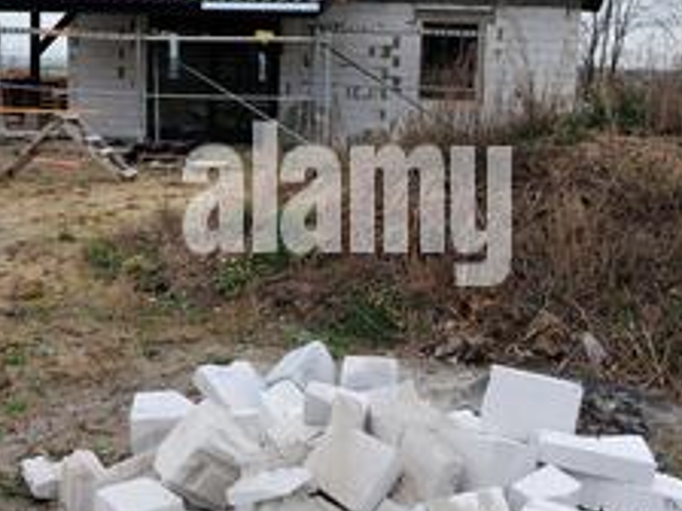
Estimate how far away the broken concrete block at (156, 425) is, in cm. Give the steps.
Opposite edges: (185, 395), (131, 452)
Real size ≈ 34.6 cm
Size in pixels = √((185 - 131)² + (452 - 395)²) = 79 px
Focal length ≈ 1070 px
Depth = focal length × real size / size in pixels = 1070 × 34.6 / 79 = 468.6 cm
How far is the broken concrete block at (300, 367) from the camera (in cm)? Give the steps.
Opposite edges: (264, 380), (336, 369)
Real size ≈ 36.4 cm
Size in pixels = √((336 - 264)² + (380 - 369)²) = 73 px
Depth = focal length × real size / size in pixels = 1070 × 36.4 / 73 = 533.5 cm
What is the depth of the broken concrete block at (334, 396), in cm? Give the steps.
Opposite edges: (303, 406), (367, 406)
Real size ≈ 28.2 cm
Size in pixels = 367 - 303 = 64 px
Depth = focal length × real size / size in pixels = 1070 × 28.2 / 64 = 471.5 cm
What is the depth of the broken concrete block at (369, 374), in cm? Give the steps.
Opposite edges: (339, 375), (400, 374)
Real size ≈ 29.4 cm
Size in pixels = √((400 - 339)² + (375 - 374)²) = 61 px
Depth = focal length × real size / size in pixels = 1070 × 29.4 / 61 = 515.7 cm
